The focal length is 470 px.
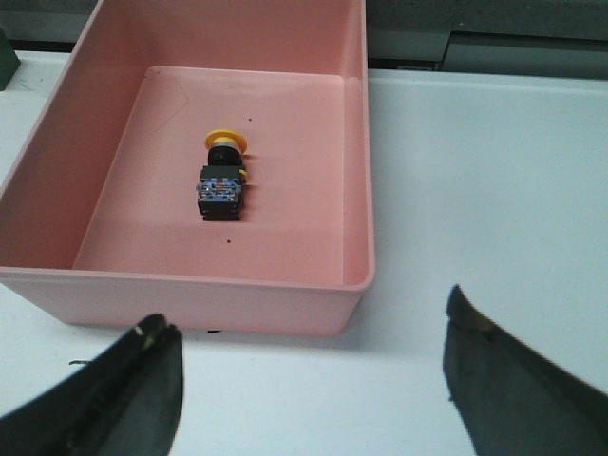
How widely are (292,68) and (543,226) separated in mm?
293

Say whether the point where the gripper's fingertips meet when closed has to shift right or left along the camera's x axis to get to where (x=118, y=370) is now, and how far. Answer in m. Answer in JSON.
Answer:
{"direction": "left", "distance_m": 0.036}

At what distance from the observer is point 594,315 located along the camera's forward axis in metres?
0.370

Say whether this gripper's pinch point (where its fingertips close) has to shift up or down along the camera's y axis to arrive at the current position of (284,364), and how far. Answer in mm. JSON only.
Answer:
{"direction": "down", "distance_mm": 76}

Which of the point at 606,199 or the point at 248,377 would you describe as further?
the point at 606,199

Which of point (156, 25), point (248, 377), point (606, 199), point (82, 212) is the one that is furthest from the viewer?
point (156, 25)

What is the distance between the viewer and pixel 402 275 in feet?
1.262

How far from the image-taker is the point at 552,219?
41.9 centimetres

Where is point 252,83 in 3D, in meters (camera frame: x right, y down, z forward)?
(-0.052, -0.143, 0.502)

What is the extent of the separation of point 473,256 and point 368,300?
10.2cm

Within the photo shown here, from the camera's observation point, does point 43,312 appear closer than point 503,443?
No

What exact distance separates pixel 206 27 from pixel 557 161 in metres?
0.367

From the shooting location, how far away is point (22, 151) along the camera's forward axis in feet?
1.047

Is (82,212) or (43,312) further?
(82,212)

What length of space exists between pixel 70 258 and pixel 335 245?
0.703ft

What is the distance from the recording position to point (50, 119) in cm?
34.6

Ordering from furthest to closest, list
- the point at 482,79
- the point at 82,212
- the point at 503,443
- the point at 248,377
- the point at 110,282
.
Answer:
the point at 482,79 → the point at 82,212 → the point at 248,377 → the point at 110,282 → the point at 503,443

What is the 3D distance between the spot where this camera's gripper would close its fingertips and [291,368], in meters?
0.238

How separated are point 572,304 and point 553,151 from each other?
0.162 m

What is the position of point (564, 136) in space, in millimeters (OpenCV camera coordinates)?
(265, -81, 474)

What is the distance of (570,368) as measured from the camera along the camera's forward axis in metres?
0.348

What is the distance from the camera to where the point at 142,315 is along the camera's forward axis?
329 millimetres

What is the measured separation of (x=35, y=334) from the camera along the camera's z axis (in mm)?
353

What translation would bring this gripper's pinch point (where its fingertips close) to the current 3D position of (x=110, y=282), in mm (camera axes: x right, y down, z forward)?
(-115, 7, 159)

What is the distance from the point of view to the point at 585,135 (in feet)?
1.558

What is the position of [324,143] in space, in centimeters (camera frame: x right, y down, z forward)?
(2.3, -7.2, 45.9)

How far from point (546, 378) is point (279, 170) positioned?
37.3cm
